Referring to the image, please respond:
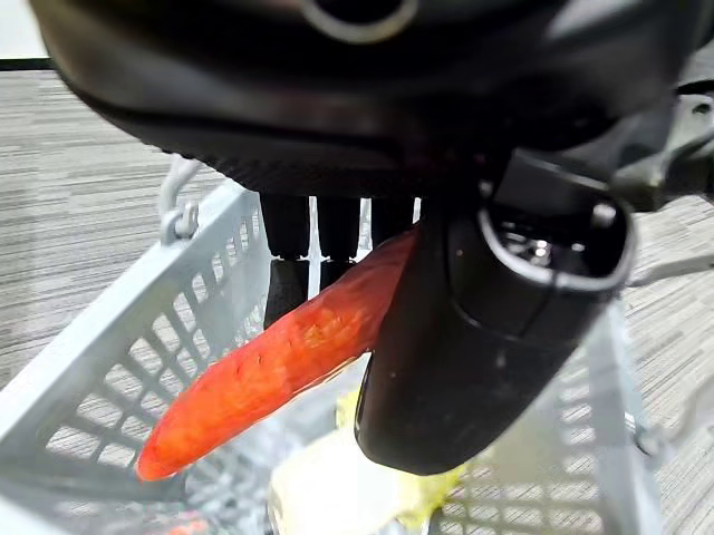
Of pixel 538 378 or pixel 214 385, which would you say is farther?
pixel 214 385

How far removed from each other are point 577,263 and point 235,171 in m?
0.067

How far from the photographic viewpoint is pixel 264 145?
0.053m

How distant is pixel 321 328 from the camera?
3.37 inches

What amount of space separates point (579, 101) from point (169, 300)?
0.677ft

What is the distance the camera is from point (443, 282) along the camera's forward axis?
54mm

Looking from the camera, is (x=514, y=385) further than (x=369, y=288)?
No

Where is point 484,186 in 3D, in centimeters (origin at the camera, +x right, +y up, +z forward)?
(1.6, 1.4, 5.1)

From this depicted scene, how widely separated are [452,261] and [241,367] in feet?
0.234

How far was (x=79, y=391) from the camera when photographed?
157 millimetres

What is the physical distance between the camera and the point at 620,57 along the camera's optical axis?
0.126 feet

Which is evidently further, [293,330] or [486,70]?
[293,330]

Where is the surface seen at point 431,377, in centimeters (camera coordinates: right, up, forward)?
(1.1, -1.8, 6.4)

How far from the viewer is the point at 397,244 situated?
0.305 feet

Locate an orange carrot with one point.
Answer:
(268, 373)

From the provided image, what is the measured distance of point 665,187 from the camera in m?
0.180

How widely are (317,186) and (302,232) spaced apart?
5.6 cm

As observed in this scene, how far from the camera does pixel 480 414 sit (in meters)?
0.067
